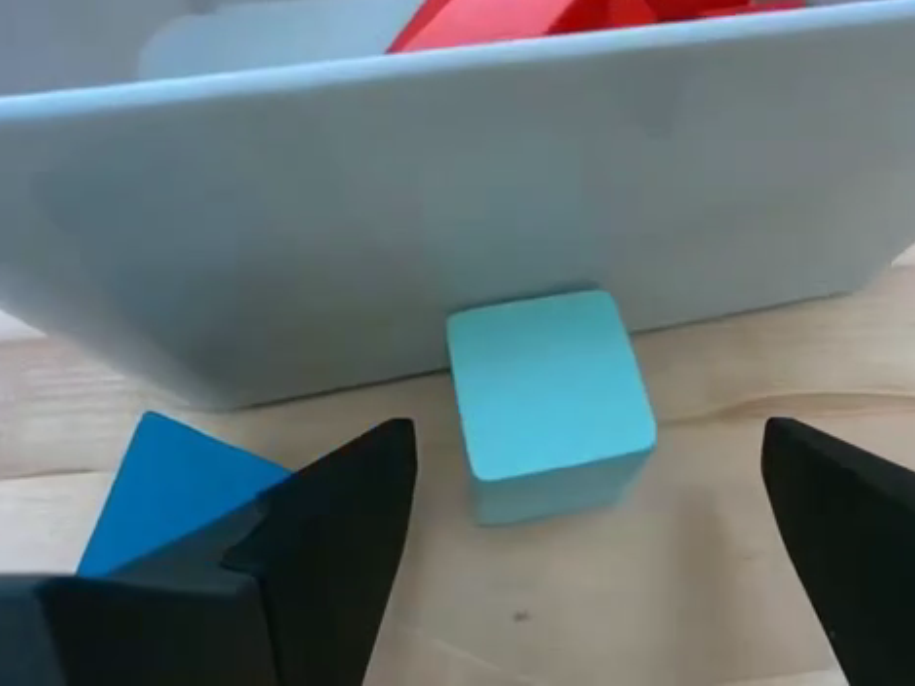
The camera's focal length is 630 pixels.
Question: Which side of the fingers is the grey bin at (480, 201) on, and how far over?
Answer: Left 1.6 cm

